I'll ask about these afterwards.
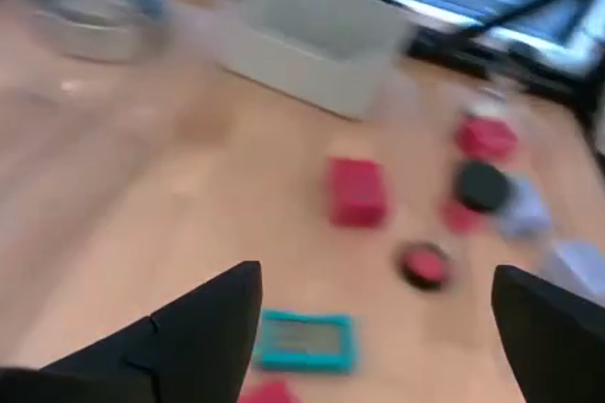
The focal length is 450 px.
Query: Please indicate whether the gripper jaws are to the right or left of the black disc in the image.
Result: left
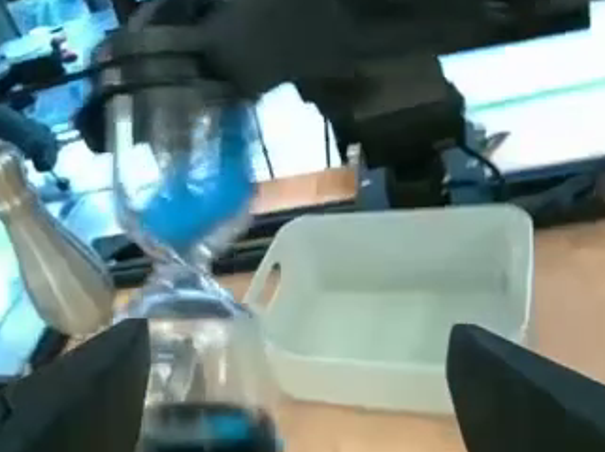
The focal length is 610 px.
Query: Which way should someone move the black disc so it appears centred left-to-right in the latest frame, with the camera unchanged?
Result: right
